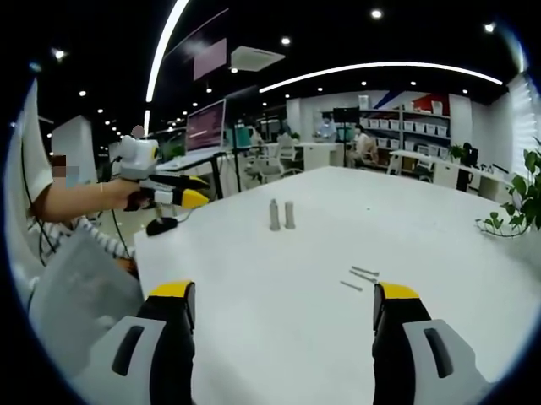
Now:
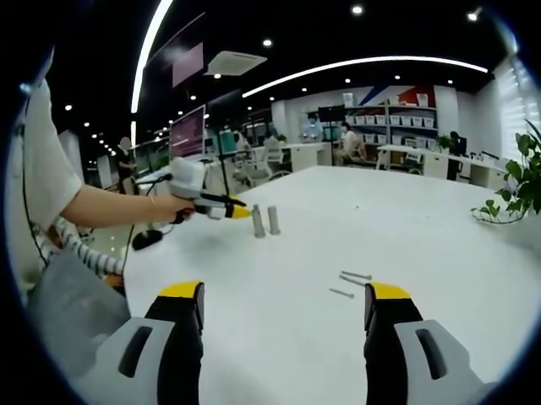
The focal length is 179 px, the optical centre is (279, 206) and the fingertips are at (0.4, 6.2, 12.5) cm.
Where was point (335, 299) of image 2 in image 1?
[344, 293]
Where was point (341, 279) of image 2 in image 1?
[351, 274]
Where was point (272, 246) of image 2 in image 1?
[286, 239]
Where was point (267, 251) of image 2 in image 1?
[281, 244]
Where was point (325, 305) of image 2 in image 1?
[335, 300]
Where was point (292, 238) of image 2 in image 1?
[305, 233]
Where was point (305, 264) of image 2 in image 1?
[318, 258]
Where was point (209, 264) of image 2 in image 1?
[222, 253]
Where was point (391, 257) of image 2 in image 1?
[399, 258]
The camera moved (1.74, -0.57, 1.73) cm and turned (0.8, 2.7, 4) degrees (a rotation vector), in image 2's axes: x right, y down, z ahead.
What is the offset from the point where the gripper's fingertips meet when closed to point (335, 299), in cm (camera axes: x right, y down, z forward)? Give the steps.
Match in image 1: (344, 293)
Lens distortion: too large to triangulate
Depth ≈ 21.7 cm
Right of the camera ≈ 7.8 cm
Down from the camera ≈ 13.1 cm
Offset = (right, down, depth) − fingertips = (7.8, 13.1, 21.7) − (0.4, 6.2, 12.5) = (7.4, 6.9, 9.2) cm
Between the fingers? no
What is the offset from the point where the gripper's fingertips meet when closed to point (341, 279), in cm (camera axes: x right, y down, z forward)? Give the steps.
Match in image 1: (351, 274)
Lens distortion: too large to triangulate
Depth ≈ 25.1 cm
Right of the camera ≈ 9.7 cm
Down from the camera ≈ 11.5 cm
Offset = (right, down, depth) − fingertips = (9.7, 11.5, 25.1) − (0.4, 6.2, 12.5) = (9.3, 5.3, 12.6) cm
Between the fingers? no
